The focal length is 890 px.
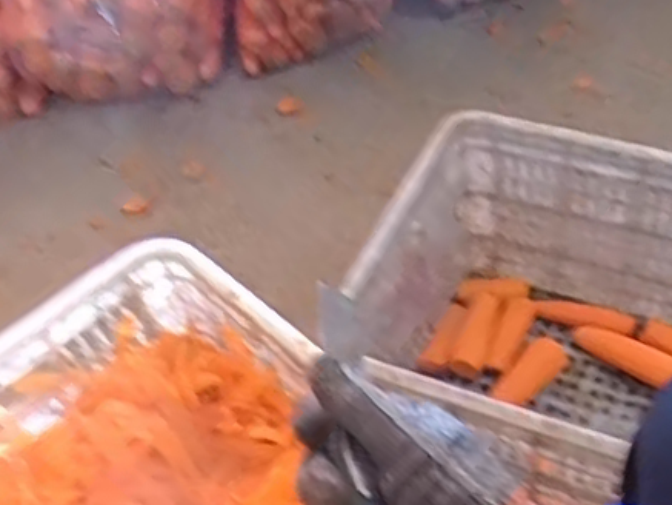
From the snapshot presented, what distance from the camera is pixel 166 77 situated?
162.3 centimetres

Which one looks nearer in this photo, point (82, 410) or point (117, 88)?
point (82, 410)

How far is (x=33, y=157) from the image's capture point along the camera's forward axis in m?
1.594

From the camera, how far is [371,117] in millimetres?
1519

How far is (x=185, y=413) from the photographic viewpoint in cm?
84.7

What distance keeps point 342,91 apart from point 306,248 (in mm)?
380

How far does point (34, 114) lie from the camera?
1628 millimetres

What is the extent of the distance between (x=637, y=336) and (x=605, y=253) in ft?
0.387

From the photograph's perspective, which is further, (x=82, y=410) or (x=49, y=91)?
(x=49, y=91)

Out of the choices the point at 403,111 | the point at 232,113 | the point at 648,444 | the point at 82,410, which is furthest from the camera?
the point at 232,113

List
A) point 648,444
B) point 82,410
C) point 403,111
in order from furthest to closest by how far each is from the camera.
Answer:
1. point 403,111
2. point 82,410
3. point 648,444

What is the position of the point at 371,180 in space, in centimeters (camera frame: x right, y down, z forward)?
(5.6, -10.8, 137.3)

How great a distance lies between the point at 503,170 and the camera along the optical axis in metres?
1.041

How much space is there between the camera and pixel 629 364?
106.5 centimetres

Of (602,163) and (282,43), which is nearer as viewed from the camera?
(602,163)

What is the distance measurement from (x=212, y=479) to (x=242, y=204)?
2.389 feet

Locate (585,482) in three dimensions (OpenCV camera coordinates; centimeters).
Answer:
(23.0, 21.2, 78.7)

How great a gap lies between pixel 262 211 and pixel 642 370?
2.187 ft

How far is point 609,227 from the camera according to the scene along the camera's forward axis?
102.3 cm

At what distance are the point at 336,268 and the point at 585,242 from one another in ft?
1.164

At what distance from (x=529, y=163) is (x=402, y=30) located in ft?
2.279

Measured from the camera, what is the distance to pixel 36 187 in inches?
61.31

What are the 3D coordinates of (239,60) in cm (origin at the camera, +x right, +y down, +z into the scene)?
(-17.0, -34.0, 165.2)
